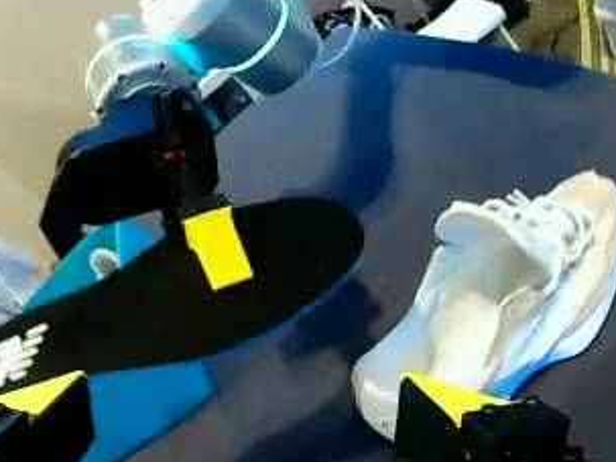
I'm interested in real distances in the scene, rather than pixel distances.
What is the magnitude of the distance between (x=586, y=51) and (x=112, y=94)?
1977mm

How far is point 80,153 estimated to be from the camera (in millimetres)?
241

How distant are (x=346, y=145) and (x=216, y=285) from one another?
50.4 cm

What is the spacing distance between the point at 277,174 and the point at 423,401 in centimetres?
66.4

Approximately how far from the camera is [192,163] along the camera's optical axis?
25.3cm

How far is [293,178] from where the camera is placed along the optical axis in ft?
2.303

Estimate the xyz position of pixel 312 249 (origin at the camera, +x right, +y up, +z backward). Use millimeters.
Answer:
(2, -10, -229)

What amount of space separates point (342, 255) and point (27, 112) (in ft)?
8.434

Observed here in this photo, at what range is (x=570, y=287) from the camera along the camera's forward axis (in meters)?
0.280

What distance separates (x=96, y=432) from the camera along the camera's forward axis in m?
0.448

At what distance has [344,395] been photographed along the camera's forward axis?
402mm

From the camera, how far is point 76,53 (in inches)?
77.12

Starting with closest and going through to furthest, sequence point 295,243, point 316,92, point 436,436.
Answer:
point 436,436 < point 295,243 < point 316,92

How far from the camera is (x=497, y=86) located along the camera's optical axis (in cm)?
54.7

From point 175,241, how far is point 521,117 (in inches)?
18.06

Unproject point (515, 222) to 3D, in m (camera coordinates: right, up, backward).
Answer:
(0.119, 0.004, -0.226)

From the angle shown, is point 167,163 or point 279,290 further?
point 167,163

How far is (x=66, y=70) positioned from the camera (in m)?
1.997

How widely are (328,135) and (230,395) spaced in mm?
454

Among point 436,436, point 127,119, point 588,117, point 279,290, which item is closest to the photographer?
point 436,436

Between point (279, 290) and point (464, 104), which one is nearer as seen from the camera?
point (279, 290)

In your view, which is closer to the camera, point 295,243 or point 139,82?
point 295,243

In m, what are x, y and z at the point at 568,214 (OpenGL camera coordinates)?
(0.199, 0.011, -0.284)
